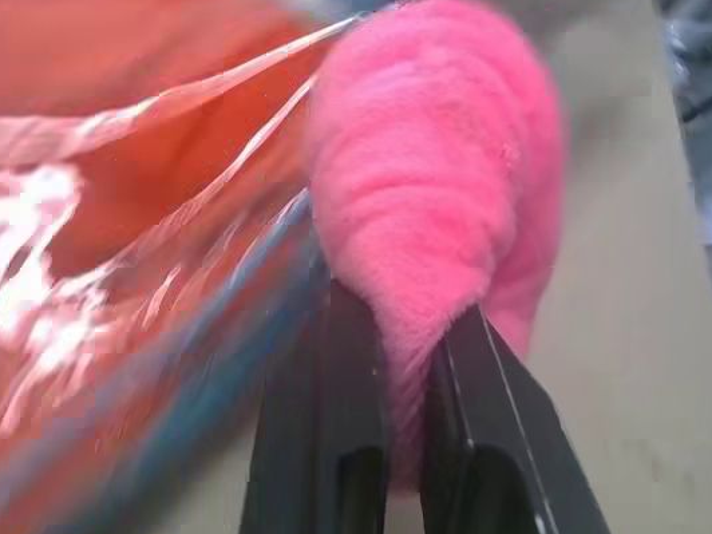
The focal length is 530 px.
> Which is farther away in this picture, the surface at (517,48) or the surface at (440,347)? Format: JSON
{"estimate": "surface at (517,48)"}
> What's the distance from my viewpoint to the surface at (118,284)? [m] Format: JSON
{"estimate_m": 0.135}
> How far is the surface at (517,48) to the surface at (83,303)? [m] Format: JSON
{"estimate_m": 0.117}
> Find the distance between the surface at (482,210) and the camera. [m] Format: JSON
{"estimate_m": 0.076}
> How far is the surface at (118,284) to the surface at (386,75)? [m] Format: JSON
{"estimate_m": 0.090}
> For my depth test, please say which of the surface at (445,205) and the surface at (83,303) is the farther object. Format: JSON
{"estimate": "surface at (83,303)"}
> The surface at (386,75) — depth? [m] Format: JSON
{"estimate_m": 0.086}
